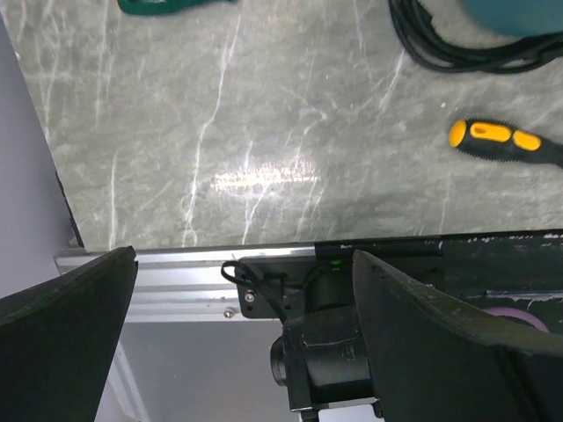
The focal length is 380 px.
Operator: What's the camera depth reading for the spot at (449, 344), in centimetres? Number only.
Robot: 7.6
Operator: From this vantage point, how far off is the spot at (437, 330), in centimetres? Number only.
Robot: 8.1
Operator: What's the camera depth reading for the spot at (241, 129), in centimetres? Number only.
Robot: 32.9
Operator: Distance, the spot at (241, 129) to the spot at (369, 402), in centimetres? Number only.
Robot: 22.8
